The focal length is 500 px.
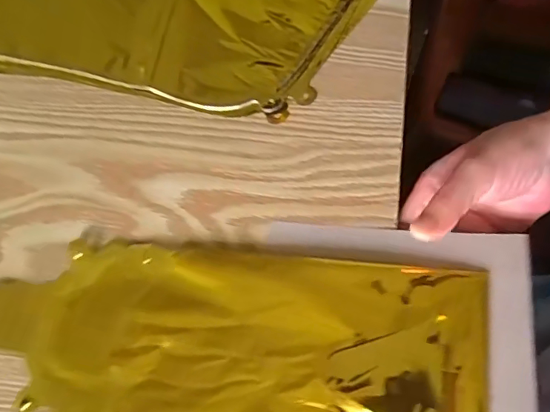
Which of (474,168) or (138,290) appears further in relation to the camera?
(138,290)

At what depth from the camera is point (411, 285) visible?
295 mm

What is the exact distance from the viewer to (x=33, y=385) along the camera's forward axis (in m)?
0.30

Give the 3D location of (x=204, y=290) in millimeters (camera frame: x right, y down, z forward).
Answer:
(-43, 53, 315)

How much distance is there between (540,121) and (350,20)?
171 millimetres

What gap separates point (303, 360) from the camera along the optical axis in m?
0.29

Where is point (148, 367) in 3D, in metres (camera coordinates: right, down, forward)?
(-0.074, 0.096, 0.301)

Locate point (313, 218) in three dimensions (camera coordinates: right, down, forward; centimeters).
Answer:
(2.6, 0.9, 33.1)

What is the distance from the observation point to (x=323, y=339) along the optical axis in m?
0.29

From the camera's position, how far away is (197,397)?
0.949 ft

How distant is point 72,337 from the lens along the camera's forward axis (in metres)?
0.31

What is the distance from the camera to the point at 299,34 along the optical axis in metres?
0.39

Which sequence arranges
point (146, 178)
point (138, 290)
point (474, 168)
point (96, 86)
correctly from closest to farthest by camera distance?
1. point (474, 168)
2. point (138, 290)
3. point (146, 178)
4. point (96, 86)

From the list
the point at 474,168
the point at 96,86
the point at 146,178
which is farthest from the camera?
the point at 96,86

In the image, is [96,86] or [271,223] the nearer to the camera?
[271,223]

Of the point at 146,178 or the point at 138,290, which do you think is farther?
the point at 146,178

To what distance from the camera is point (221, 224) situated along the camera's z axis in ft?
1.10

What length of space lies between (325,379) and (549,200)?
0.18 metres

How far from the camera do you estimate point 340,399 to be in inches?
10.84

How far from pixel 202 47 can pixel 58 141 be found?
0.12 meters

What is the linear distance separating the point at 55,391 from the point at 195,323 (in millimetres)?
86

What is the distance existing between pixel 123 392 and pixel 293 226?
0.464 ft

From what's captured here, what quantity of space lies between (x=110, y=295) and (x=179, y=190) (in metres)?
0.08
